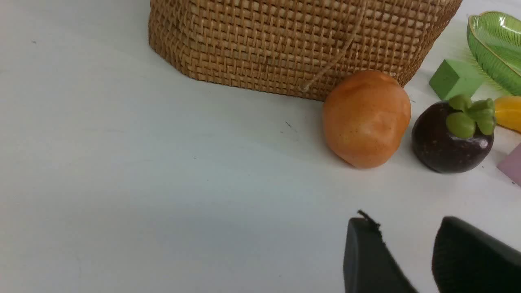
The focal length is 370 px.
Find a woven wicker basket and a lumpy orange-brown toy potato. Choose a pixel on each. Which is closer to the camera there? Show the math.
Woven wicker basket: at (284, 40), depth ≈ 29.4 cm
Lumpy orange-brown toy potato: at (366, 118), depth ≈ 26.5 cm
Compare the depths: 26.5 < 29.4
Answer: lumpy orange-brown toy potato
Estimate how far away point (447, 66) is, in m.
0.410
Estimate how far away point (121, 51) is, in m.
0.322
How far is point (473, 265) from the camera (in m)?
0.095
